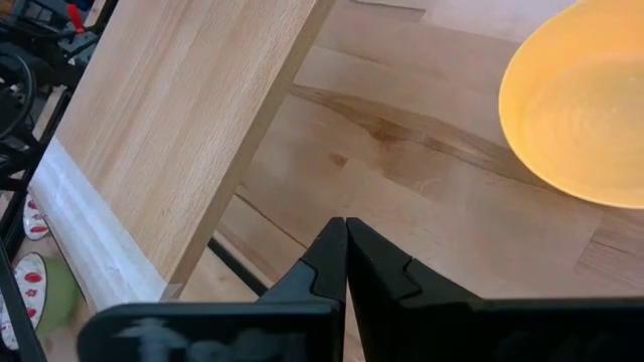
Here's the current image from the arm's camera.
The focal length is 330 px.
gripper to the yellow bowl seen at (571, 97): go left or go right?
right
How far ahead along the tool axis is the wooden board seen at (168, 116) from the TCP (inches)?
3.5 inches
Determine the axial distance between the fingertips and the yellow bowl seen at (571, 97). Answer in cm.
11.7 centimetres
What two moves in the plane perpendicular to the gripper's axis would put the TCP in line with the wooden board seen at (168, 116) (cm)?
9.7 centimetres to the left / 2.5 centimetres up
